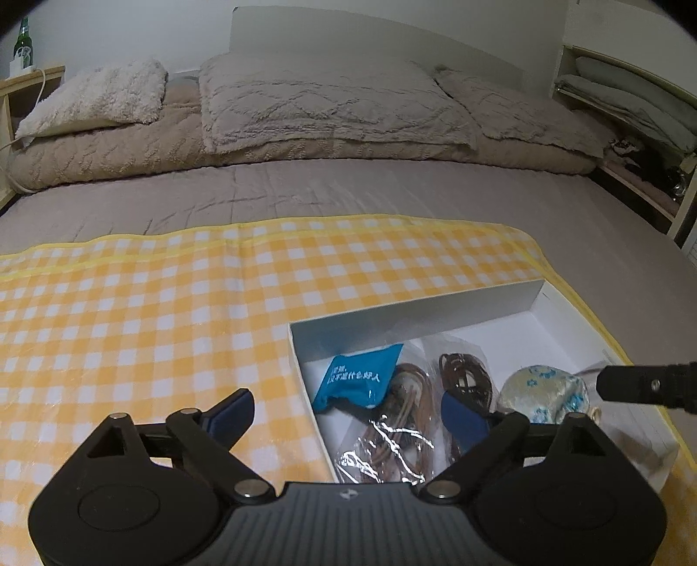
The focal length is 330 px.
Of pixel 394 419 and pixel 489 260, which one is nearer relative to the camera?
pixel 394 419

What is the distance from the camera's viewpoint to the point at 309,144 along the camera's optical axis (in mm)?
636

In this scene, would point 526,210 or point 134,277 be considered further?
point 526,210

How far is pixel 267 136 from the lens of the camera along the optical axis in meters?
0.592

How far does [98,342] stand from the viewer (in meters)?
0.253

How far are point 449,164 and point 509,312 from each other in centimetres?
57.3

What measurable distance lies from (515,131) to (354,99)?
1.743 feet

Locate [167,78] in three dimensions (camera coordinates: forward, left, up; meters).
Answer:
(0.641, 0.528, 0.698)

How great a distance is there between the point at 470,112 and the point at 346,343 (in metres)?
0.919

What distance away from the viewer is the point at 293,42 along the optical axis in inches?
28.60

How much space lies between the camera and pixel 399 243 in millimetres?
428

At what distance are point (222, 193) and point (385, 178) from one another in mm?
319

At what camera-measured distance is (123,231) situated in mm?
384

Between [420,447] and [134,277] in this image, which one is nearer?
[420,447]

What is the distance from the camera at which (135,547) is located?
0.117 feet

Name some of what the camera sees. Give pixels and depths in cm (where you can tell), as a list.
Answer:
- pale headboard (370, 39): 77.5 cm
- fluffy cushion (100, 100)
- yellow checked cloth (152, 304): 30.2 cm
- taupe bed (392, 196): 55.0 cm

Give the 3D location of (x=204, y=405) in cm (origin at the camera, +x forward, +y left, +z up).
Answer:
(23.6, 11.5, -7.1)

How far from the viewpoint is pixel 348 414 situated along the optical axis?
0.244 m
